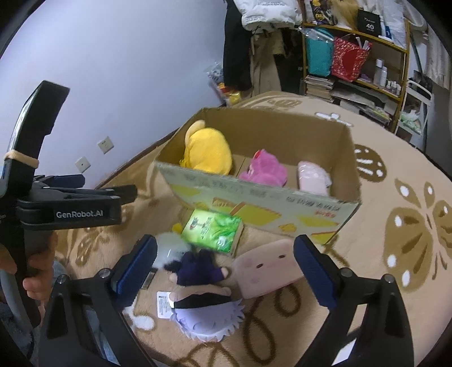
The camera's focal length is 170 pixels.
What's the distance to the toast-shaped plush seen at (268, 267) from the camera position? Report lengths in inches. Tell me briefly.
The toast-shaped plush seen at (268, 267) lies at roughly 6.4 inches from the camera.
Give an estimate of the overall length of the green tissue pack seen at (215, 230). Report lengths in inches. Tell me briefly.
Judging from the image, the green tissue pack seen at (215, 230) is about 3.0 inches long.
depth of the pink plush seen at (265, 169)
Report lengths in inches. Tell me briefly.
The pink plush seen at (265, 169) is at a depth of 10.2 inches.
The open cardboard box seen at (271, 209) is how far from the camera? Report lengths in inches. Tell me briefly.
The open cardboard box seen at (271, 209) has a depth from the camera of 7.4 inches.
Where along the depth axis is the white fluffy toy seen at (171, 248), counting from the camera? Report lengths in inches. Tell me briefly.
Measured from the camera, the white fluffy toy seen at (171, 248) is 7.9 inches away.
